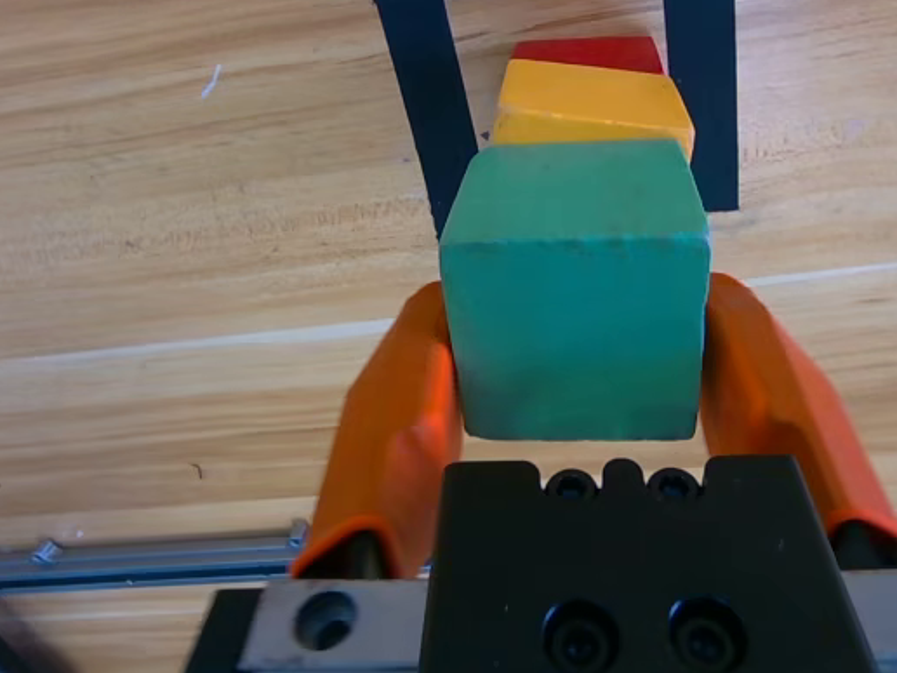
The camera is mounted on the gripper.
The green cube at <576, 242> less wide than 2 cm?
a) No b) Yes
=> a
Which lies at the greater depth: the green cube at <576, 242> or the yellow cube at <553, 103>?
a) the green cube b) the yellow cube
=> b
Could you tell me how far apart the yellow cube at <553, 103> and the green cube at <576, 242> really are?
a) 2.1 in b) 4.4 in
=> a
